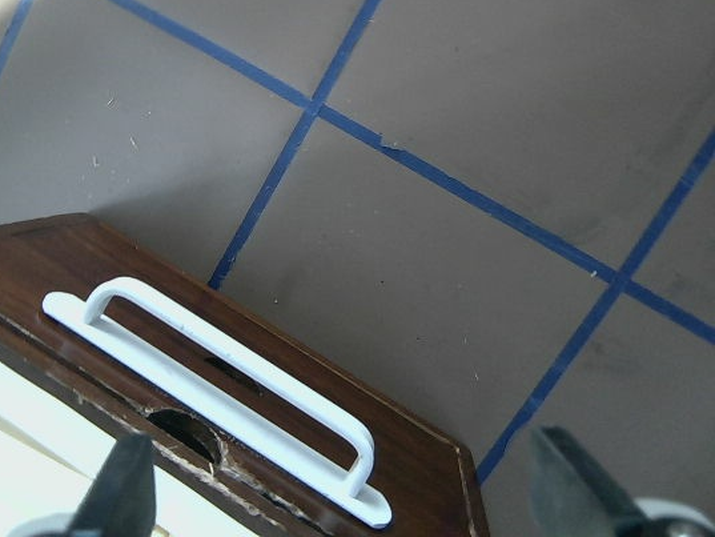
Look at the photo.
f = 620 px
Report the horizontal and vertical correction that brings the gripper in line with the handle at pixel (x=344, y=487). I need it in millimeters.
right: 12 millimeters, down: 86 millimeters
